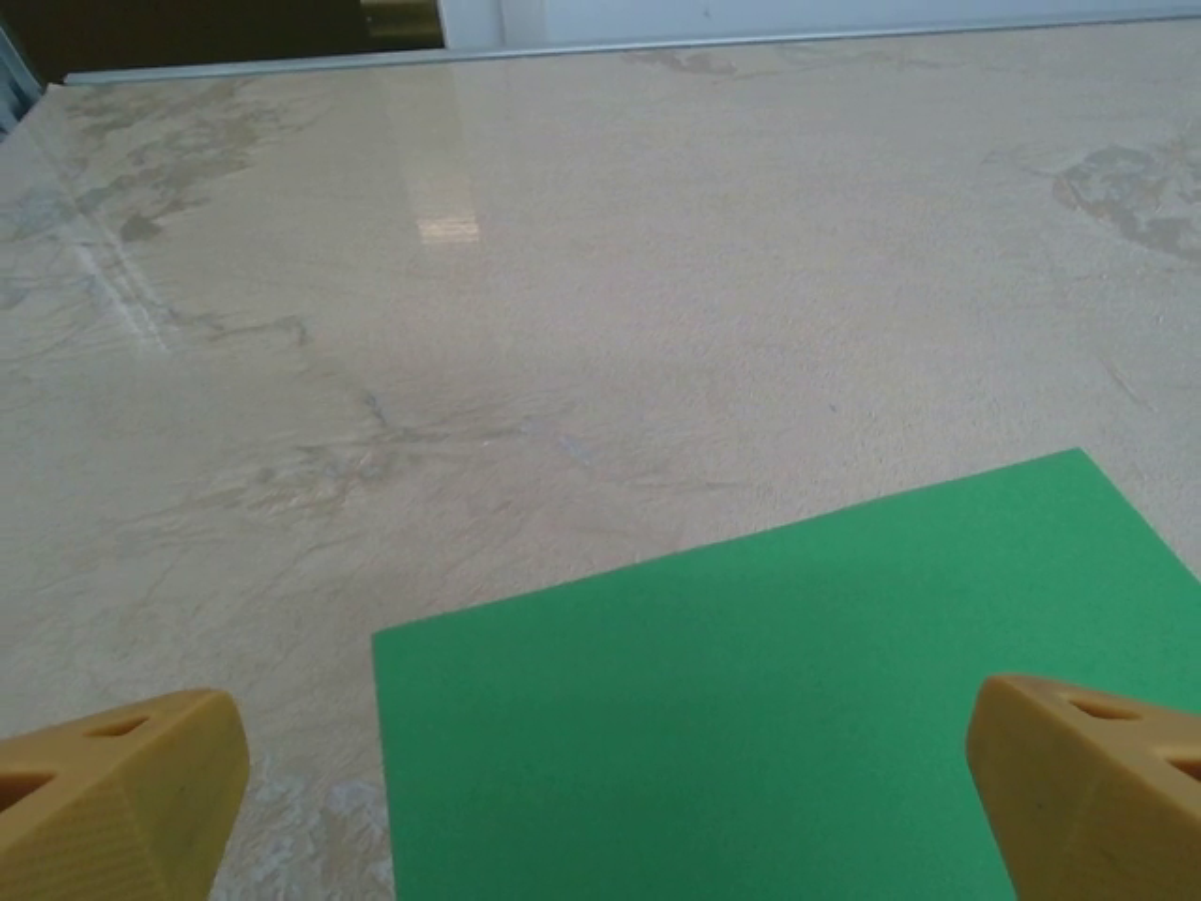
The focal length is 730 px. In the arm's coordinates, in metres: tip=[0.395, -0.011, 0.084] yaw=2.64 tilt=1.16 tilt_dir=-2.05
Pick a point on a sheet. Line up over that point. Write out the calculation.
Sheet: at (787, 695)
Going straight down, the gripper lands at: (609, 841)
Offset right in the picture ≈ 0.040 m
Offset up in the picture ≈ 0.029 m
Picture right, in the arm's axes = (cos(yaw), sin(yaw)) = (cos(2.64), sin(2.64)) = (-0.877, 0.481)
Picture up, in the arm's axes = (-sin(yaw), cos(yaw)) = (-0.481, -0.877)
Move = offset right × picture right + offset up × picture up = 0.040 × (-0.877, 0.481) + 0.029 × (-0.481, -0.877) = (-0.049, -0.006) m
New position = tip + move = (0.395, -0.011) + (-0.049, -0.006) = (0.346, -0.017) m
Length of the move = √((-0.049)² + (-0.006)²) = 0.049 m
Lined up before moving (within 0.02 m)? 0.049 ≥ 0.02, so no
